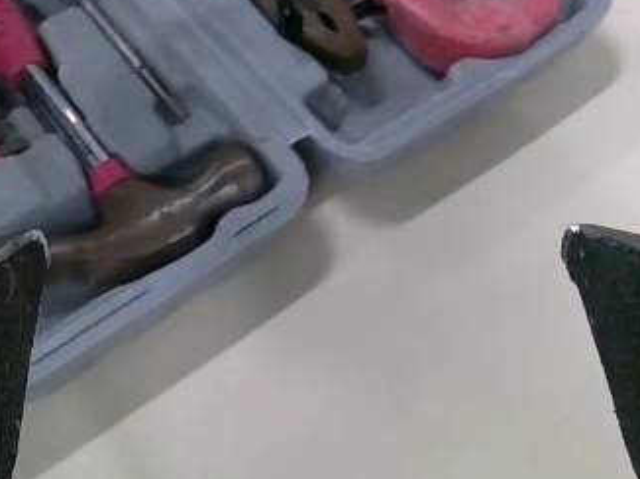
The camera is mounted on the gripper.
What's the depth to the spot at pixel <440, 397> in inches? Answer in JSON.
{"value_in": 8.3}
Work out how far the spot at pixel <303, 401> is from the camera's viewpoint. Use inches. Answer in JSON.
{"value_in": 8.1}
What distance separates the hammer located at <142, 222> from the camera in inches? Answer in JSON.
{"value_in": 8.2}
